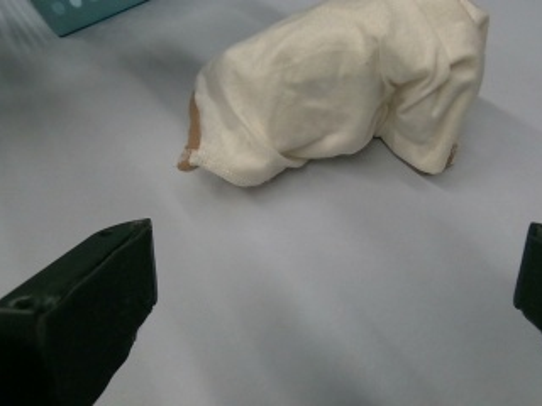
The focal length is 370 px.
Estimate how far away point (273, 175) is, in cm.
18.3
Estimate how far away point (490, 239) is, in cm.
16.1
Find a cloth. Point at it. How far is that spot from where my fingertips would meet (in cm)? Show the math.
Where the fingertips would meet: pixel (326, 224), depth ≈ 11.2 cm
Cloth: pixel (337, 83), depth ≈ 15.5 cm
Forward = object depth - fingertip depth = 15.5 - 11.2 = 4.3 cm
Right of the fingertips ≈ 0.8 cm
Down from the fingertips ≈ -5.7 cm
Distance = √(forward² + right² + down²) = √(4.3² + 0.8² + (-5.7)²) = 7.2 cm
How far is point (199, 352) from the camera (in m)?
0.146
